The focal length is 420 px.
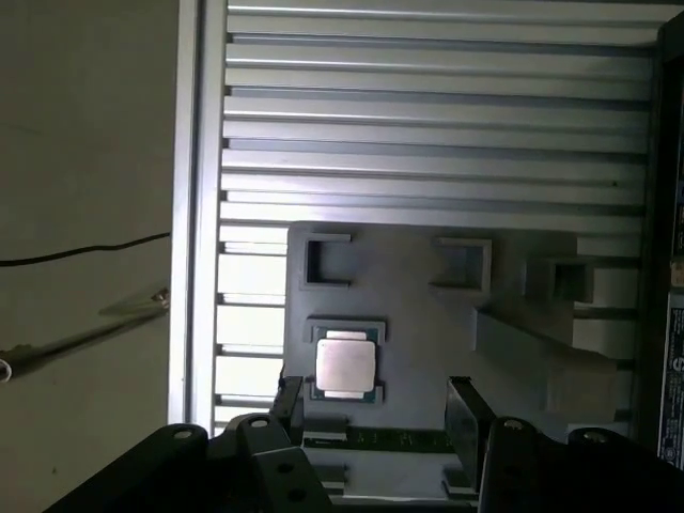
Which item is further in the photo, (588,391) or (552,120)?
(552,120)

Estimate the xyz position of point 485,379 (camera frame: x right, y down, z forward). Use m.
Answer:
(0.108, 0.089, 0.318)

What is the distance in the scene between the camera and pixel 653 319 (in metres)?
0.304

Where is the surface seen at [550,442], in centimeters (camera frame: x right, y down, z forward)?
(5.4, 4.7, 10.8)

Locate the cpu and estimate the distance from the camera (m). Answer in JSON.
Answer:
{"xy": [344, 364], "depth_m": 0.303}

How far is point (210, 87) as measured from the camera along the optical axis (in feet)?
1.048

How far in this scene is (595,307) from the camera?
320mm

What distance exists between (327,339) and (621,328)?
0.225m

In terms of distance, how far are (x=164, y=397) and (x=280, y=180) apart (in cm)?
104.8

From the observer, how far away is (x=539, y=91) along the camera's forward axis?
315 millimetres

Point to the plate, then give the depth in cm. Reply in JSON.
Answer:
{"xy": [412, 331], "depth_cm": 31.7}

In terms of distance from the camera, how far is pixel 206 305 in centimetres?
32.6

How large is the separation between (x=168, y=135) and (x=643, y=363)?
1.159 meters

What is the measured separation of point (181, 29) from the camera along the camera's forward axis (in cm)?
31.8

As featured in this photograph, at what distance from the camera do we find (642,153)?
0.315m

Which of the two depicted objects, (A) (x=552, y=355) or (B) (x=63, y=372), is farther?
(B) (x=63, y=372)

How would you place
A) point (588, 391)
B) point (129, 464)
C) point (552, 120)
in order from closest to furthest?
1. point (129, 464)
2. point (588, 391)
3. point (552, 120)

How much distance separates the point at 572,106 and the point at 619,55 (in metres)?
0.051

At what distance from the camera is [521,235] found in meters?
0.315
